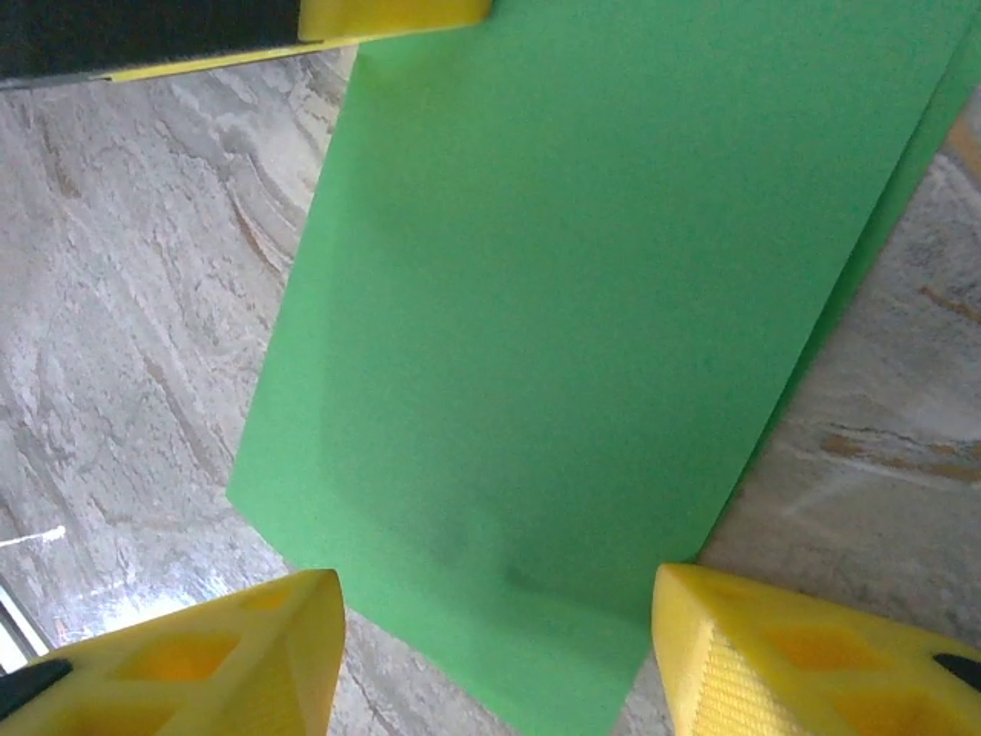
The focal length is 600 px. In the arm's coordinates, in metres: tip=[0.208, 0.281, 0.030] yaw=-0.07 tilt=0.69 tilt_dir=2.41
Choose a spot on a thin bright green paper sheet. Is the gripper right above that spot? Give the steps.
Thin bright green paper sheet: at (590, 210)
Spot straight below the gripper: (545, 565)
Offset right in the image ~ 0.010 m
Offset up in the image ~ 0.060 m
Image right, in the arm's axes = (cos(yaw), sin(yaw)) = (cos(-0.07), sin(-0.07)) = (0.998, -0.070)
Image up, in the arm's axes = (-sin(yaw), cos(yaw)) = (0.070, 0.998)
Move = offset right * image right + offset up * image up = 0.010 * (0.998, -0.070) + 0.060 * (0.070, 0.998) = (0.014, 0.059) m
New position = tip + move = (0.208, 0.281) + (0.014, 0.059) = (0.222, 0.340) m
Length of the move = sqrt(0.014**2 + 0.059**2) = 0.061 m
Lined up (within 0.02 m)? 0.061 >= 0.02, so no
